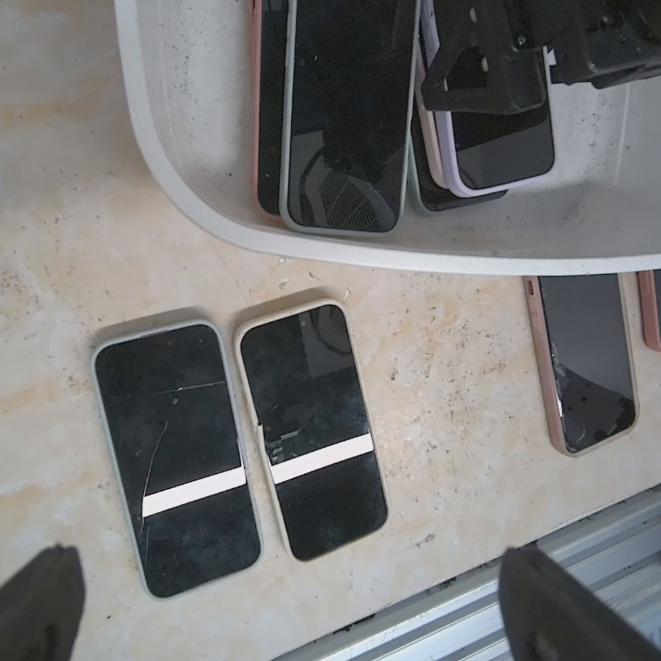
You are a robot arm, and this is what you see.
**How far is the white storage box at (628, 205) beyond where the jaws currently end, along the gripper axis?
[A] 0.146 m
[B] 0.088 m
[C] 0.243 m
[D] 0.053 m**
[C]

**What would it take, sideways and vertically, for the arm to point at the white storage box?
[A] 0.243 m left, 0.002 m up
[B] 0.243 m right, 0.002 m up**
[B]

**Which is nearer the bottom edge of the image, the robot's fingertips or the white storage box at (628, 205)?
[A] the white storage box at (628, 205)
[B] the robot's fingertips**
[B]

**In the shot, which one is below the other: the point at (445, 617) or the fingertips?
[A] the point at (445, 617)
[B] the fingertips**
[A]

